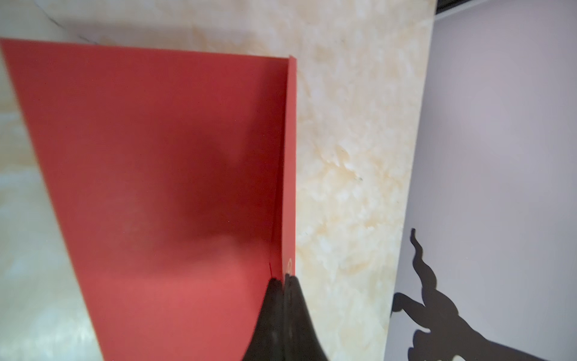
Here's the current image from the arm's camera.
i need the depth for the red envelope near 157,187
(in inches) The red envelope near 157,187 is at a depth of 3.7 inches.
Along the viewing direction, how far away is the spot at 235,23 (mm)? The camera sees the spot at 235,23 at a depth of 135 millimeters.
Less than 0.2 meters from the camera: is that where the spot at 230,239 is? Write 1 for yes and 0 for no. 1
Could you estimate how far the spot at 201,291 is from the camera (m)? The spot at 201,291 appears at a camera distance of 0.112 meters.
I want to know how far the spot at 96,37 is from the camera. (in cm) The spot at 96,37 is at a depth of 9.5 centimeters.
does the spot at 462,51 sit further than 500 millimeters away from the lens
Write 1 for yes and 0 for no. 0
